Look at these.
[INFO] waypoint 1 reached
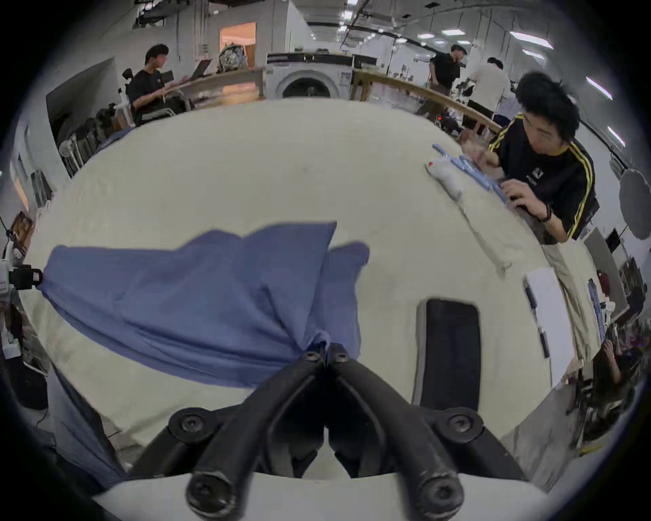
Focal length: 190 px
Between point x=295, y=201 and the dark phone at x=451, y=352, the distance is 0.257 m.
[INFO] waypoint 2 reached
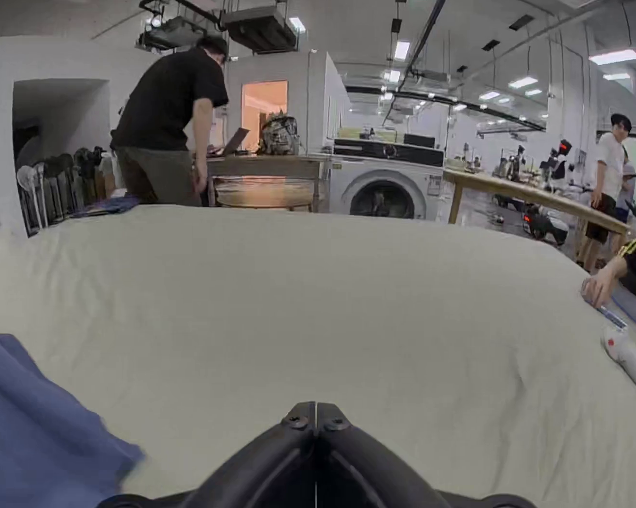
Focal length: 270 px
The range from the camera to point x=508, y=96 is 6.061 m.
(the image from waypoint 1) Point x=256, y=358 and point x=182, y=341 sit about 0.077 m from each other.
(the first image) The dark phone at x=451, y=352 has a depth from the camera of 0.145 m.
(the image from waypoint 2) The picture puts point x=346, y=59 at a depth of 7.022 m.
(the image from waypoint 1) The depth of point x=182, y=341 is 0.134 m.
